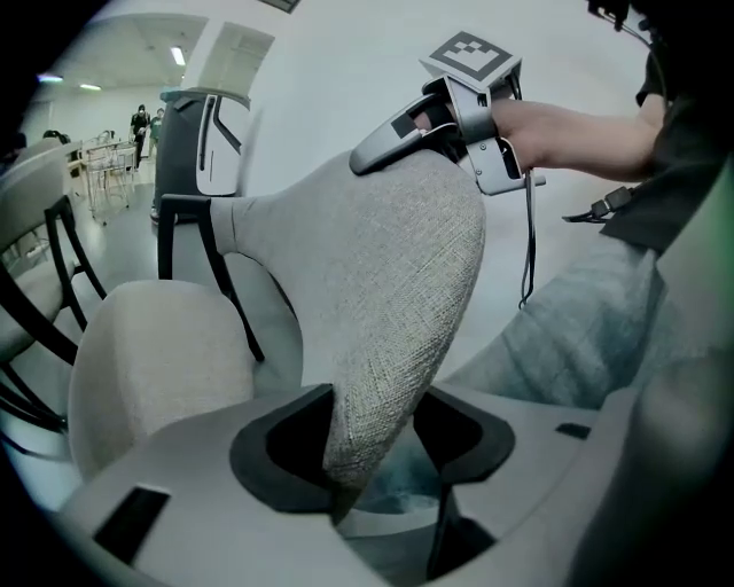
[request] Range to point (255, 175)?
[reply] Around 40.0 in
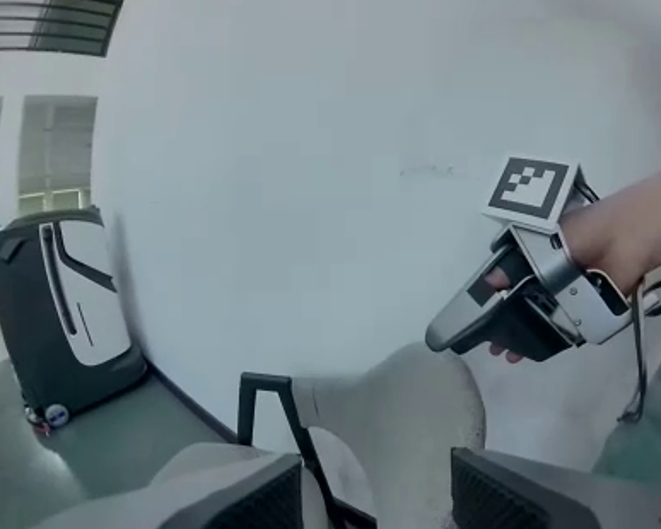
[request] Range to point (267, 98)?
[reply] Around 23.7 in
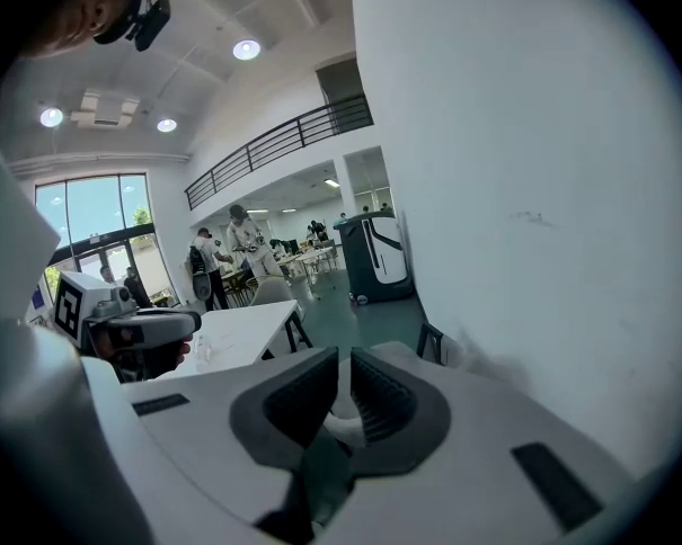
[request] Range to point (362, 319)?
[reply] Around 71.1 in
